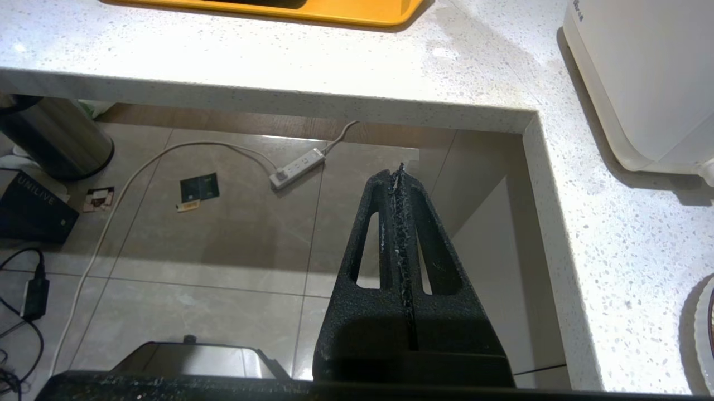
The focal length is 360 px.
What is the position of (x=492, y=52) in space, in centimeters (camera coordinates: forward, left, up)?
(40.8, -15.1, 17.0)

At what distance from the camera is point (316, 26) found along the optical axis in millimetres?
414

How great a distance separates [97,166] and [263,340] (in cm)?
89.3

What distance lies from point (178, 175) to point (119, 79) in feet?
3.415

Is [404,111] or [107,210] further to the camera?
[107,210]

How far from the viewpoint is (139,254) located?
1.155 meters

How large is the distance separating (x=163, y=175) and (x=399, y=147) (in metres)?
0.892

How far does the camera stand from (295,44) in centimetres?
39.7

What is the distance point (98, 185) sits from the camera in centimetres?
127.8

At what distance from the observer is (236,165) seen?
1.347 metres

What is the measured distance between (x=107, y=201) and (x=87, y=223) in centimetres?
9.2

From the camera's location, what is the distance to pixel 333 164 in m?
1.373

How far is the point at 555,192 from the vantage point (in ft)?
1.058

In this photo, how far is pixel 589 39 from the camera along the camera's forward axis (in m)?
0.355

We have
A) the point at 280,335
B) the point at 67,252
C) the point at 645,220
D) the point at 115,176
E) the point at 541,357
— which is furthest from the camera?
the point at 115,176

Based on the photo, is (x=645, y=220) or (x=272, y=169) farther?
(x=272, y=169)

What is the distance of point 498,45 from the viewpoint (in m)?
0.414

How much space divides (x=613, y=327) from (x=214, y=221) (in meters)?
1.184

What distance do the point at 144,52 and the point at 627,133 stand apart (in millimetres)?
470

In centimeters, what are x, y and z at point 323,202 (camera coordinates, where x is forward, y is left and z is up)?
(128.7, 12.9, -0.3)

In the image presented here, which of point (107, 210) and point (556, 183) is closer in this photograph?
point (556, 183)

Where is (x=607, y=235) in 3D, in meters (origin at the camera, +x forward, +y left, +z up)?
(0.299, -0.208, -0.028)

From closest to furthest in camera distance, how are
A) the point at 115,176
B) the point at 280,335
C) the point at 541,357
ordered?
the point at 541,357 → the point at 280,335 → the point at 115,176
